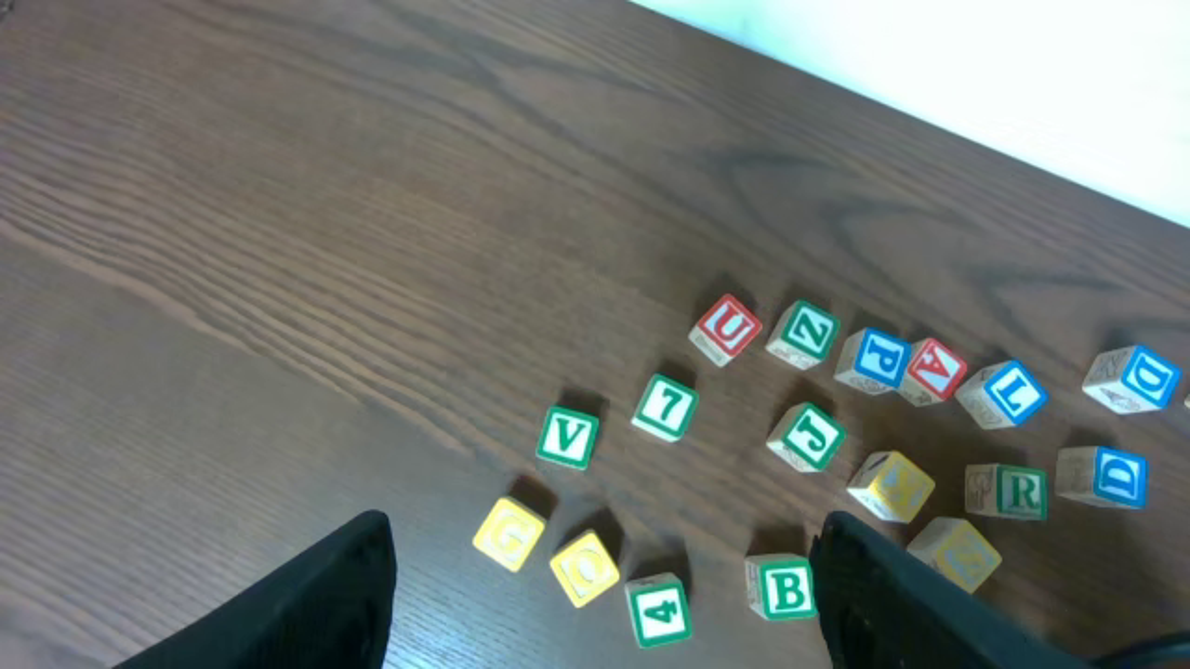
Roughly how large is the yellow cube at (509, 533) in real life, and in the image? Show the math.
Real size ~ 3.1 cm
Opposite edges: (494, 558), (525, 509)
Size in pixels = sqrt((525 - 494)**2 + (558 - 509)**2) = 58 px
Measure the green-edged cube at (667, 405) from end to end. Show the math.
Real size ~ 3.3 cm
Opposite edges: (654, 433), (679, 383)
Size in pixels = sqrt((679 - 654)**2 + (433 - 383)**2) = 56 px
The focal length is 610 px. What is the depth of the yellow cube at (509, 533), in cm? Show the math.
Depth = focal length * real size / size in pixels = 610 * 3.1 / 58 = 32.6 cm
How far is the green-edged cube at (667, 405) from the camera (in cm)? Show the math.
Depth = focal length * real size / size in pixels = 610 * 3.3 / 56 = 35.9 cm
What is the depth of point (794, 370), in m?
0.392
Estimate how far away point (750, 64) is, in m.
0.446
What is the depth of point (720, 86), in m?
0.441
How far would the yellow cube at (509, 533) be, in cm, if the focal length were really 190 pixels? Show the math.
Depth = focal length * real size / size in pixels = 190 * 3.1 / 58 = 10.2 cm
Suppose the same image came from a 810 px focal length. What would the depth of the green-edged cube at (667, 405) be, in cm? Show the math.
Depth = focal length * real size / size in pixels = 810 * 3.3 / 56 = 47.7 cm
